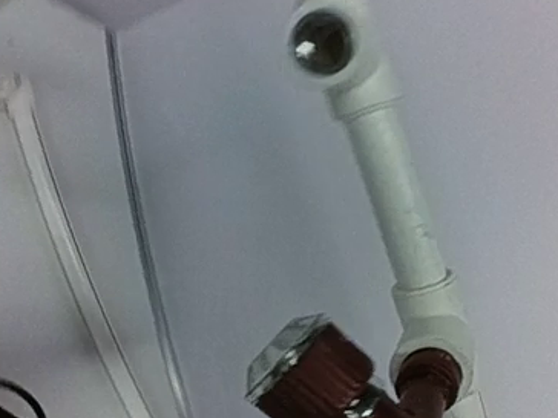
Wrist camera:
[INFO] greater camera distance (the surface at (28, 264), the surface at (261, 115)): The surface at (261, 115)
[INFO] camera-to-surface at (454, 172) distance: 60.9cm
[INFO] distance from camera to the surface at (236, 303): 69.8cm
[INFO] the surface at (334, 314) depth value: 64.9cm
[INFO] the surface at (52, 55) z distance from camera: 62.9cm
